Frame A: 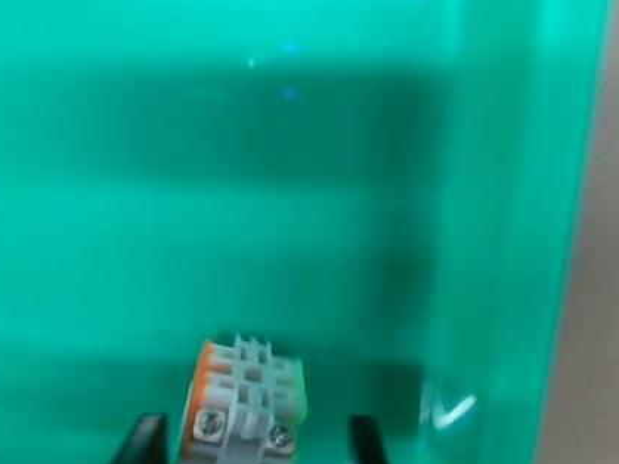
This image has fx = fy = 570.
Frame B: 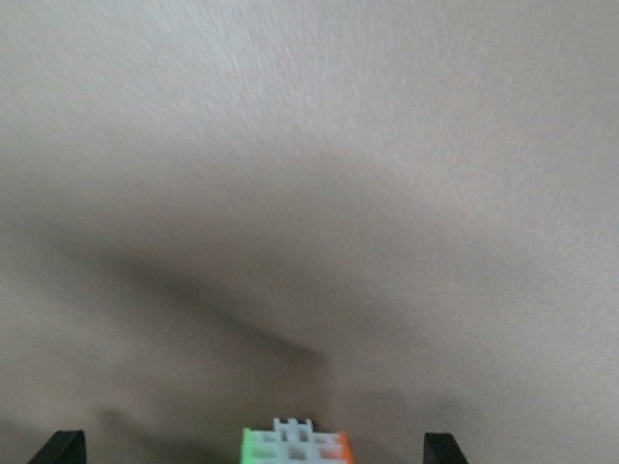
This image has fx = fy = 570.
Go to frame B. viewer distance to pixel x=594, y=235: 176 millimeters
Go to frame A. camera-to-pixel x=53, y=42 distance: 146 millimeters
